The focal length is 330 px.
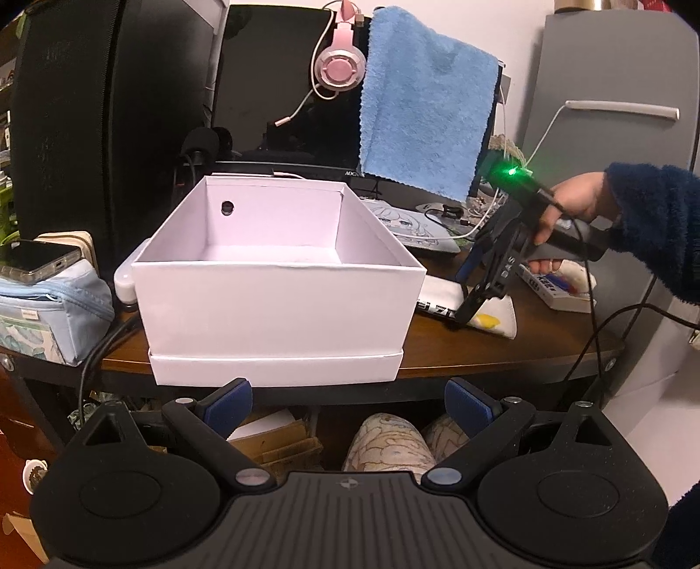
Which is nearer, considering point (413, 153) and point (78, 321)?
point (78, 321)

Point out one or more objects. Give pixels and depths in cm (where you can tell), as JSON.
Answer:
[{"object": "box", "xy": [280, 280], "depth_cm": 20.7}, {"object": "sleeve", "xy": [656, 219]}, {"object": "towel", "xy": [429, 105], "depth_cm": 55.1}, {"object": "headphones", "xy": [339, 66], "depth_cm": 44.8}]

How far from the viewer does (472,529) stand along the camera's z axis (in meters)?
0.04

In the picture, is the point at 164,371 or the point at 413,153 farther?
the point at 413,153

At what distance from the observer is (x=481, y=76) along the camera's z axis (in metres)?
0.53

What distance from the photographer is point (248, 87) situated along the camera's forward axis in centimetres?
48.1

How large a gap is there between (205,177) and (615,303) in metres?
0.71

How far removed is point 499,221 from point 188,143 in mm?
469

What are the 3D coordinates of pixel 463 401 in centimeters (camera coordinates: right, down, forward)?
(4.3, 3.6, 11.7)

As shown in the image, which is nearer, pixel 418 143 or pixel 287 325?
pixel 287 325

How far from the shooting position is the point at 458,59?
0.50 meters

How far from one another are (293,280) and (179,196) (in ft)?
1.19

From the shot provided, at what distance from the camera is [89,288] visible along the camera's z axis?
0.23 meters

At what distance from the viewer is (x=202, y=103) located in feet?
1.57

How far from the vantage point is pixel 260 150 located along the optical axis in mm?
554

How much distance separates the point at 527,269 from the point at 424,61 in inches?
17.64

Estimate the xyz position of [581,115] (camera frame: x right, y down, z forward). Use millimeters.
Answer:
(488, -404, 472)

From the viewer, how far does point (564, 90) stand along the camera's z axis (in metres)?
0.50
